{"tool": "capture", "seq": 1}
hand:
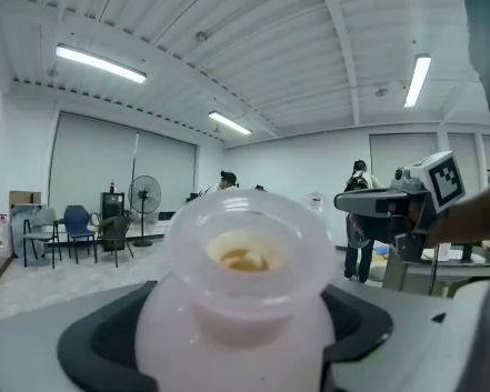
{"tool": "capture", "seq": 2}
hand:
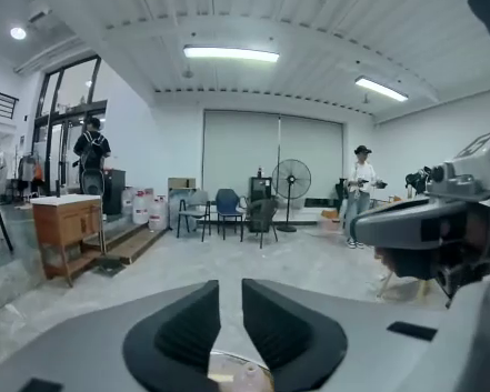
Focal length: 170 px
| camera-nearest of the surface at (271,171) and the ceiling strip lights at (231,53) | ceiling strip lights at (231,53) |
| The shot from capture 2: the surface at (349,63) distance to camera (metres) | 2.0 |
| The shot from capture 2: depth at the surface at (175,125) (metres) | 3.3 |
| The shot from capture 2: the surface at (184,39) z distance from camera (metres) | 1.6 |
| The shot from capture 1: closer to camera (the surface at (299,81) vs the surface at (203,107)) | surface at (299,81) |
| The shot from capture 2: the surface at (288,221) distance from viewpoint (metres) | 3.8 |
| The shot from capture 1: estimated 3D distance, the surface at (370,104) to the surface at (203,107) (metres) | 3.2 |
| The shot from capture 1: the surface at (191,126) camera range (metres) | 4.1 |
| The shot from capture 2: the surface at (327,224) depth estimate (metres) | 3.3 |
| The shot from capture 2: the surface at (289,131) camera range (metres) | 3.7 |
